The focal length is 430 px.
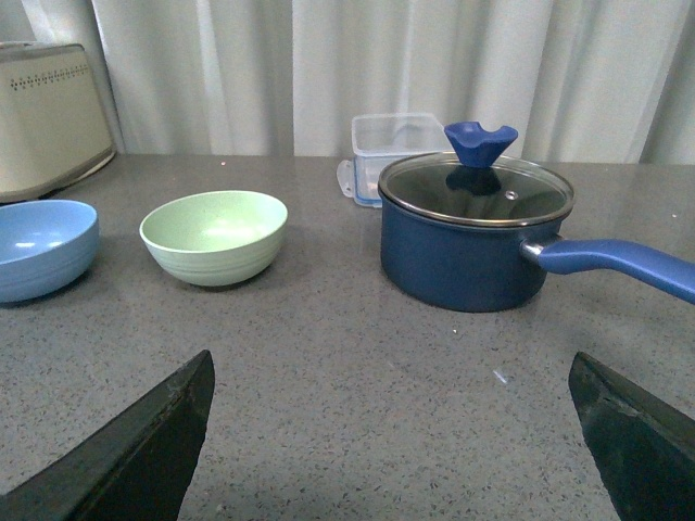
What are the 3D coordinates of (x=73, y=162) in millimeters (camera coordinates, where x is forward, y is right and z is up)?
(627, -402, 151)

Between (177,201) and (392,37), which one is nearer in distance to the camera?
(177,201)

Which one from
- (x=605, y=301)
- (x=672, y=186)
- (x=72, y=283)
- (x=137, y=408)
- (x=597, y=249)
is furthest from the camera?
(x=672, y=186)

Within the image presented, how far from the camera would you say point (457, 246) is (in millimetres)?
338

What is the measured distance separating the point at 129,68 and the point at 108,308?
1.586 ft

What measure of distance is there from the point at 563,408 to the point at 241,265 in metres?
0.268

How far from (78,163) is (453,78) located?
0.593 metres

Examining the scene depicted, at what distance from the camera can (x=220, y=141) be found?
0.755 meters

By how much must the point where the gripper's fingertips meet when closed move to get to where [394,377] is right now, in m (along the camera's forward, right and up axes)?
(0.207, 0.025, -0.057)

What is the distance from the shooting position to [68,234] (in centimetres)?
44.2

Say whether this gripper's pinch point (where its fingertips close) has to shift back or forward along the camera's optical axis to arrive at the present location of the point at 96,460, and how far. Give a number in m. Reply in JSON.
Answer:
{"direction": "back", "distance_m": 0.035}

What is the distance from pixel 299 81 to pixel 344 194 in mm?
235

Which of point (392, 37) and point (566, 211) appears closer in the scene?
point (566, 211)

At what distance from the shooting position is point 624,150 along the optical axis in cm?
72.8

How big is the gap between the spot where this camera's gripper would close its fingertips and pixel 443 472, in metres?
0.179

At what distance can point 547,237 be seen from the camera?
339 mm

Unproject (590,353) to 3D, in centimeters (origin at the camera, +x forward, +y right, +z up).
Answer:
(32.9, 18.6, -6.7)

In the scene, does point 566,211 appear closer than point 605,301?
Yes

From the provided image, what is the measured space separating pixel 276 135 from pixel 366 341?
53.3cm

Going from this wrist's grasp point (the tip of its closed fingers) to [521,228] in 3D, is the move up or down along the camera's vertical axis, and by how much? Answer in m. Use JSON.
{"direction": "up", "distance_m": 0.050}

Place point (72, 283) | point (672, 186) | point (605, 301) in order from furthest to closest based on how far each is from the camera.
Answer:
1. point (672, 186)
2. point (72, 283)
3. point (605, 301)

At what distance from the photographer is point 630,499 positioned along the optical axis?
82mm

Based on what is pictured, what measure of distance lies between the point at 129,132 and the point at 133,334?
532mm

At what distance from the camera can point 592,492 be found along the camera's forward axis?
234mm

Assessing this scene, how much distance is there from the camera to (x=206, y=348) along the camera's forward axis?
1.096ft

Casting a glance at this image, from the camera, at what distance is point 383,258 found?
419 mm

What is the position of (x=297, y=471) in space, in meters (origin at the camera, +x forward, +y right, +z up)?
(0.246, -0.029, -0.118)
